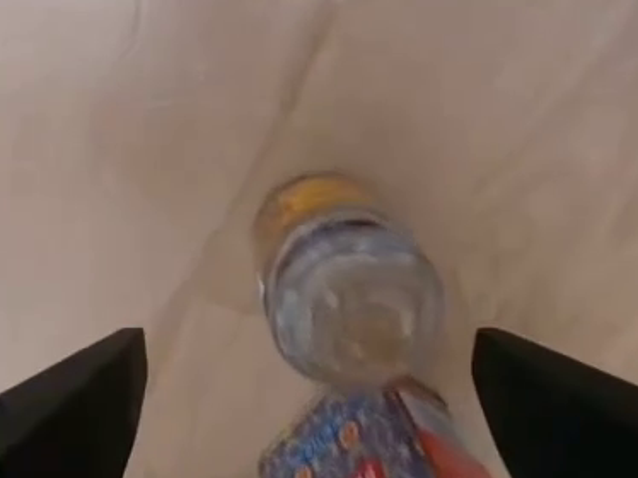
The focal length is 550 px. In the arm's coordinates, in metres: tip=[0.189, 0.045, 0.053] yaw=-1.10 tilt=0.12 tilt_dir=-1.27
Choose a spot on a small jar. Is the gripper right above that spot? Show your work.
Small jar: at (352, 294)
Where the gripper would land: (297, 334)
Gap right in the picture: about 0.011 m
Gap up in the picture: about 0.009 m
Picture right, in the arm's axes = (cos(yaw), sin(yaw)) = (cos(-1.10), sin(-1.10)) = (0.454, -0.891)
Picture up, in the arm's axes = (-sin(yaw), cos(yaw)) = (0.891, 0.454)
Move = gap right * picture right + gap up * picture up = 0.011 * (0.454, -0.891) + 0.009 * (0.891, 0.454) = (0.013, -0.006) m
New position = tip + move = (0.189, 0.045) + (0.013, -0.006) = (0.202, 0.039) m
Distance to move = sqrt(0.013^2 + (-0.006)^2) = 0.014 m
Lined up (within 0.02 m)? 0.014 < 0.02, so yes
